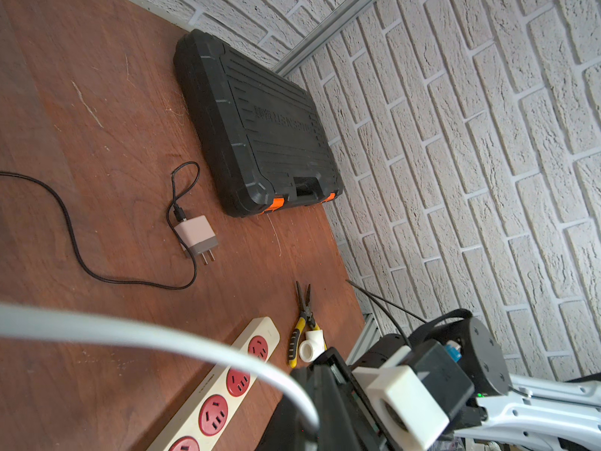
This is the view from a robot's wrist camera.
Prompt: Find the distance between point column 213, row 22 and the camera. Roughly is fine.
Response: 52 centimetres

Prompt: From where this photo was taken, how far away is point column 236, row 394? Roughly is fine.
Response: 30 centimetres

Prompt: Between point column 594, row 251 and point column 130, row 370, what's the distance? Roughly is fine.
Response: 81 centimetres

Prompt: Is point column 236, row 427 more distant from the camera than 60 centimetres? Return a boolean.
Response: false

